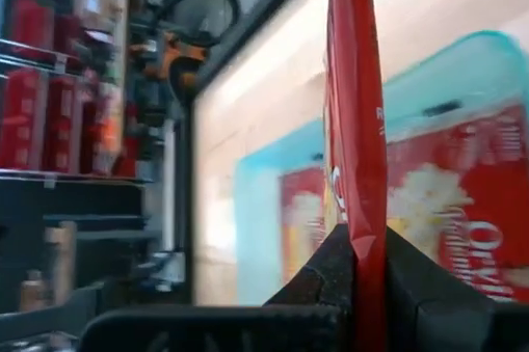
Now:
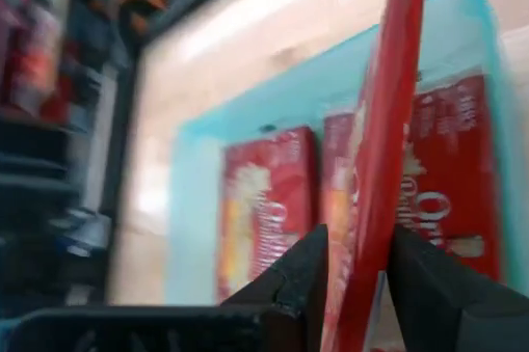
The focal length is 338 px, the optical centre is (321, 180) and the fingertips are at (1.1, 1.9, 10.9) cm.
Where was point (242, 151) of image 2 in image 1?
[297, 178]
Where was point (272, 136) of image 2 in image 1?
[321, 160]
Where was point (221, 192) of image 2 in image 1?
[281, 219]
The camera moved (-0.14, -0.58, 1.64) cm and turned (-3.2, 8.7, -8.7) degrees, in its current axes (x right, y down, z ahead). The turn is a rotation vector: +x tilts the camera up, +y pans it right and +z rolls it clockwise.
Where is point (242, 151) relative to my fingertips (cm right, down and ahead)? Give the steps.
In image 1: (297, 178)
Lens distortion: small
Corrected for the turn = (297, 178) rotated by (3.2, -8.7, 8.7) degrees = (247, 151)
Disparity in x = 247 - 242 = 5 px, too small to triangulate
Depth ≈ 27.0 cm
Right of the camera = (x - centre x) * depth / focal length = (242 - 321) * 27.0 / 338 = -6.3 cm
Down from the camera = (y - centre y) * depth / focal length = (151 - 180) * 27.0 / 338 = -2.3 cm
Offset = (right, down, depth) - fingertips = (-6.3, -2.3, 27.0) - (1.1, 1.9, 10.9) = (-7.4, -4.2, 16.1) cm
Between the fingers? no
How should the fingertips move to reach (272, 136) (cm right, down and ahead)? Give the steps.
In image 1: (321, 160)
Lens distortion: small
Corrected for the turn = (321, 160) rotated by (3.2, -8.7, 8.7) degrees = (274, 137)
Disparity in x = 274 - 272 = 2 px, too small to triangulate
Depth ≈ 25.0 cm
Right of the camera = (x - centre x) * depth / focal length = (272 - 321) * 25.0 / 338 = -3.6 cm
Down from the camera = (y - centre y) * depth / focal length = (136 - 180) * 25.0 / 338 = -3.3 cm
Offset = (right, down, depth) - fingertips = (-3.6, -3.3, 25.0) - (1.1, 1.9, 10.9) = (-4.7, -5.2, 14.1) cm
Between the fingers? no
